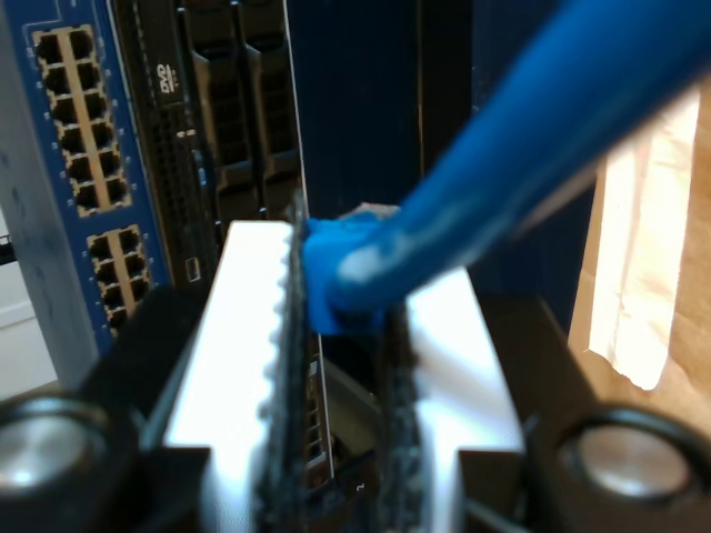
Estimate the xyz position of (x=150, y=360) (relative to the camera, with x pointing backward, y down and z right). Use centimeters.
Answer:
(-7.9, 1.1, -2.5)

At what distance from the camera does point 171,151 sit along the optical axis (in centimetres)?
31.4

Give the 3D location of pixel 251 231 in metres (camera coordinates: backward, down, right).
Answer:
(-0.108, -0.005, -0.018)

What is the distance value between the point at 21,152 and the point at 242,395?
0.301 metres

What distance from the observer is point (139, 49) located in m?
0.293

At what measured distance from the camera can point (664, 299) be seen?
1.008ft

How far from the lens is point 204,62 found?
1.011ft

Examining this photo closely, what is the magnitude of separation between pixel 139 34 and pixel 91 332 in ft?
0.460

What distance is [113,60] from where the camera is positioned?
0.291 meters

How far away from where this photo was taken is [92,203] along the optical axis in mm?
307

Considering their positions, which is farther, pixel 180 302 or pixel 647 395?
pixel 647 395

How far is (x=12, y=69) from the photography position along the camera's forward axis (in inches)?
11.10

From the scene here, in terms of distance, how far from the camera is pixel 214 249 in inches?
13.44

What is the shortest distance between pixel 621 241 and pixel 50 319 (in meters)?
0.339

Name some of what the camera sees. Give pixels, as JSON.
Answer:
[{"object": "cable", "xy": [522, 167]}]

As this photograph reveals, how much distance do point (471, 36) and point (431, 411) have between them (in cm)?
35.5

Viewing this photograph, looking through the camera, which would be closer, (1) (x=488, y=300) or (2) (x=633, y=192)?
(1) (x=488, y=300)
